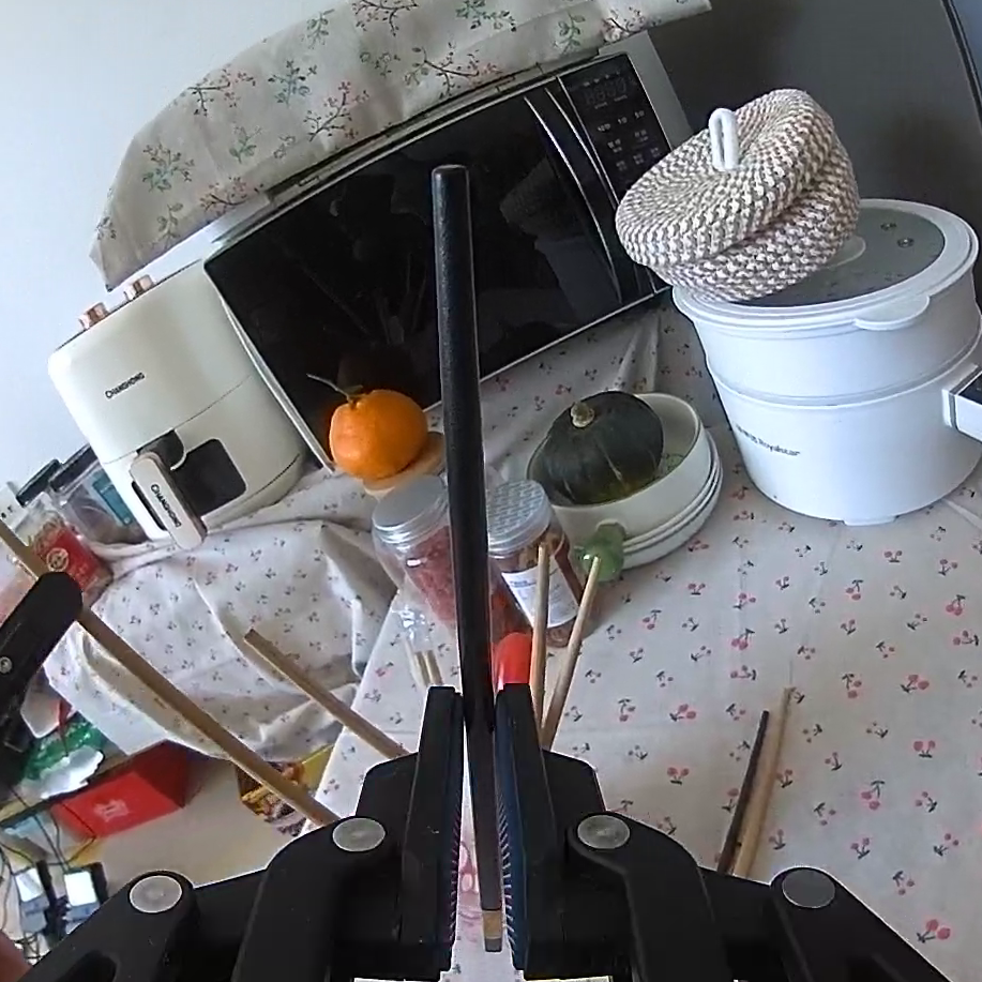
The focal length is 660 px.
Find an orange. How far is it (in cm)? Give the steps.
Pixel: (376, 428)
Edge pixels: (342, 471), (415, 403)
Apparent span = sqrt((415 - 342)^2 + (471 - 403)^2) = 100 px
Physical span ≈ 8.1 cm
Distance from the camera = focal length * physical span / apparent span = 660 * 8.1 / 100 = 53.5 cm
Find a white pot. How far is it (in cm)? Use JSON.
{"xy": [851, 394], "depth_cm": 35.7}
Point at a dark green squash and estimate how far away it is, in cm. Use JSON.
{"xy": [605, 449], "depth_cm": 49.0}
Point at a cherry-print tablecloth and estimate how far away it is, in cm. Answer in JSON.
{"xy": [958, 748], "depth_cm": 28.0}
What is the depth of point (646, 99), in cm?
50.6
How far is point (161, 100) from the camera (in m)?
0.681
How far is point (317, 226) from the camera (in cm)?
53.0
